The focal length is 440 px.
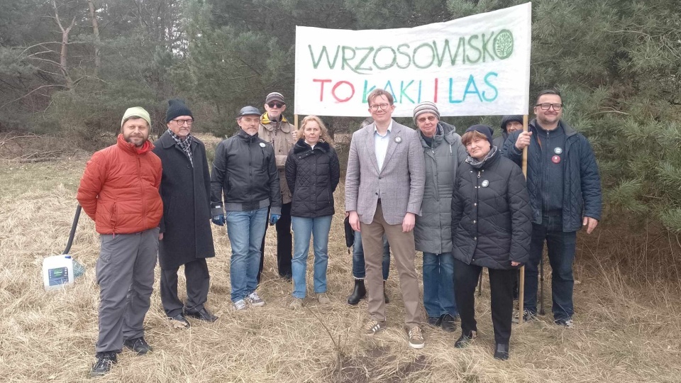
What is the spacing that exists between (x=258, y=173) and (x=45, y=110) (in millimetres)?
15965

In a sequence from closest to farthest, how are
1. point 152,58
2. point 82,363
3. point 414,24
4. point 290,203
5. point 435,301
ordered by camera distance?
point 82,363
point 435,301
point 290,203
point 414,24
point 152,58

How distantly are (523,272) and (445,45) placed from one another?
2141 millimetres

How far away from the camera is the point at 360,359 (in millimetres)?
3256

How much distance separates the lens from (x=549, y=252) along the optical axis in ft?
12.5

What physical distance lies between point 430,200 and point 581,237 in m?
3.05

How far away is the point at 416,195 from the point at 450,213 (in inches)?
14.0

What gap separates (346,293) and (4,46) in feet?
59.3

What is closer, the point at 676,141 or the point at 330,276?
the point at 676,141

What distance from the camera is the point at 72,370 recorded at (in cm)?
307

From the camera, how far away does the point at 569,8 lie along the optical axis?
13.2 ft

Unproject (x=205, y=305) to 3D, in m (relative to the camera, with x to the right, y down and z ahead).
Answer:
(-1.30, 1.09, 4.26)

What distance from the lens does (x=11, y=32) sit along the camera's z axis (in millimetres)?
16281

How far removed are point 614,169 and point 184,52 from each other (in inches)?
625

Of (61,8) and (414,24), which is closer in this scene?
(414,24)

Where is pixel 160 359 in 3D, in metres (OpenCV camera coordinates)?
(-1.30, 1.21, 3.20)

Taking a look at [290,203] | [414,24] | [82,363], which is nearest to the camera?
[82,363]

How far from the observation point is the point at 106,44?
1686cm

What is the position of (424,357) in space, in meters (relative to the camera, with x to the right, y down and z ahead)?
(0.61, 1.21, 3.22)

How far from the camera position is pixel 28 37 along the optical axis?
1750cm

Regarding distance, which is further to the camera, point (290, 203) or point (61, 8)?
point (61, 8)

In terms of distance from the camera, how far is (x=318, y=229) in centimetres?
418

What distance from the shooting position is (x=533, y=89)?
5074 millimetres
